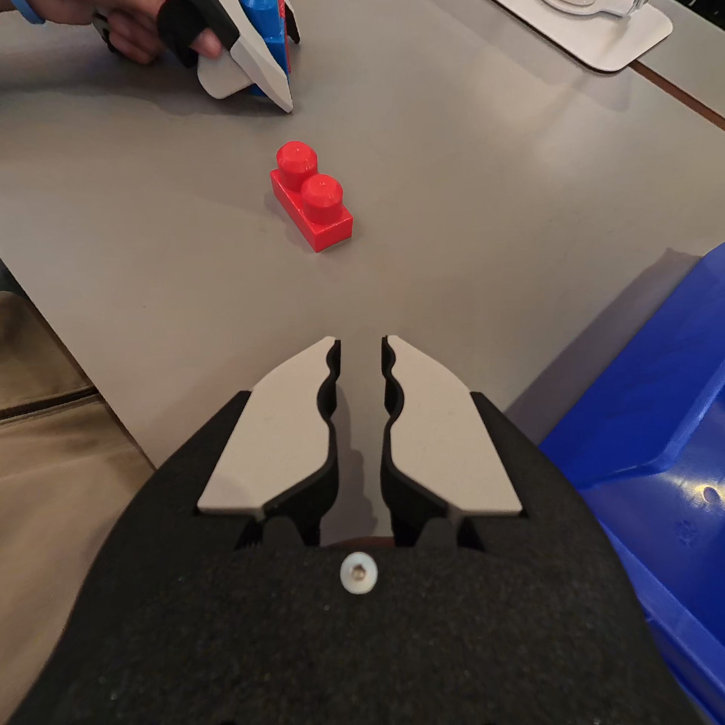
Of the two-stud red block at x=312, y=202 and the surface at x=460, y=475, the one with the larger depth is the two-stud red block at x=312, y=202.
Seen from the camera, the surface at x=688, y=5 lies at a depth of 100.0 cm.
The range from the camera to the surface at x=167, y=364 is 18.7 cm.
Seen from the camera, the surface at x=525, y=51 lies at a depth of 32.4 cm.
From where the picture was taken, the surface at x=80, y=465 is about 18.1 cm away.
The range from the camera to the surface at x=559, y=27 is 33.6 cm.
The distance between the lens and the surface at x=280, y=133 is 25.5 cm.
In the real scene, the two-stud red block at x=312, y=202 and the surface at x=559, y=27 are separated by 39.3 cm, point to point.
